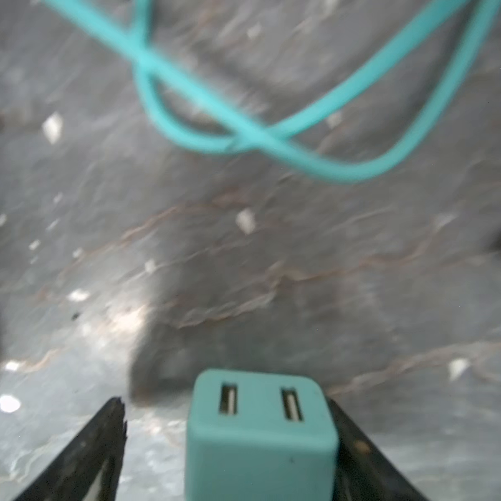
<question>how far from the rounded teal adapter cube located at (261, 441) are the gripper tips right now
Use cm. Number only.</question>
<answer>2.9</answer>
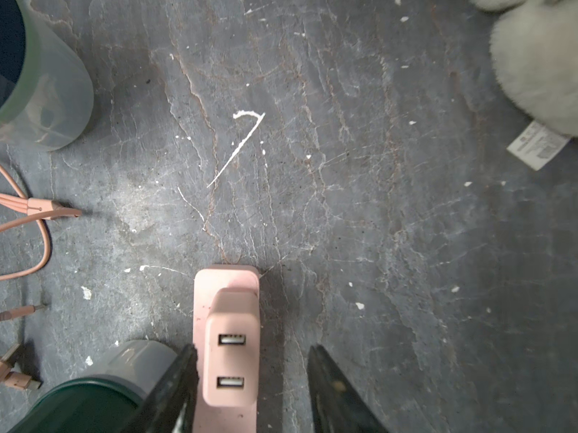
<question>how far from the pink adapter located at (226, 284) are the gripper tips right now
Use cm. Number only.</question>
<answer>6.4</answer>
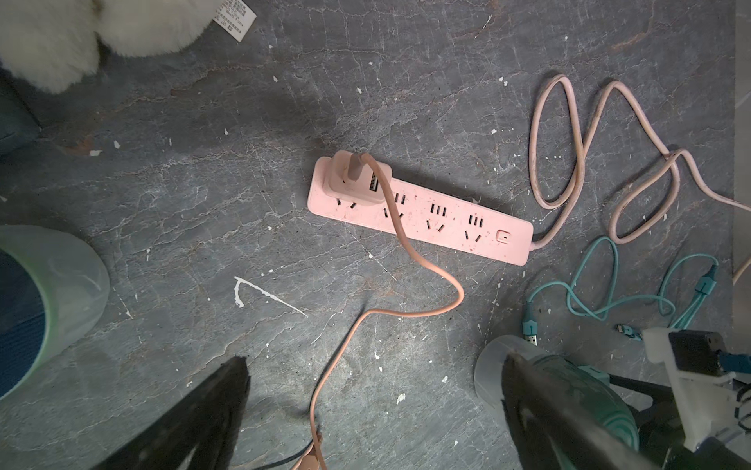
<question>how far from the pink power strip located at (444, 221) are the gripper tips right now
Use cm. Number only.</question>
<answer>16.8</answer>
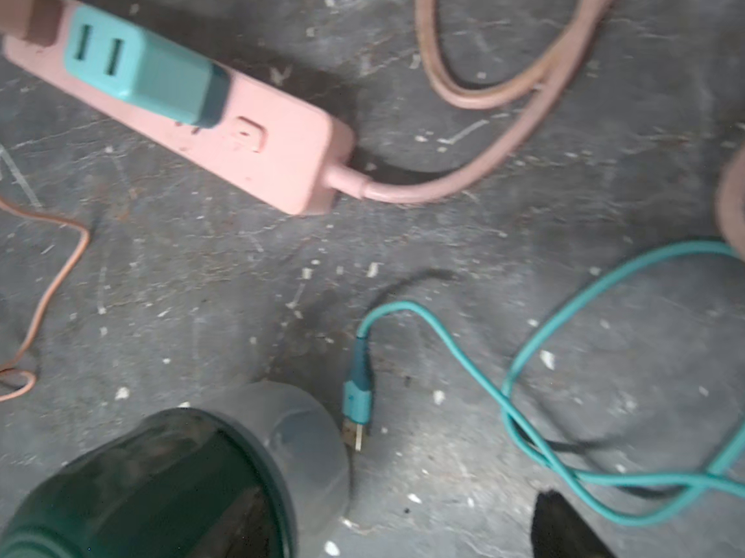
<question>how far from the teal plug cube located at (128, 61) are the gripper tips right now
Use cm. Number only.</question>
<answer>16.7</answer>
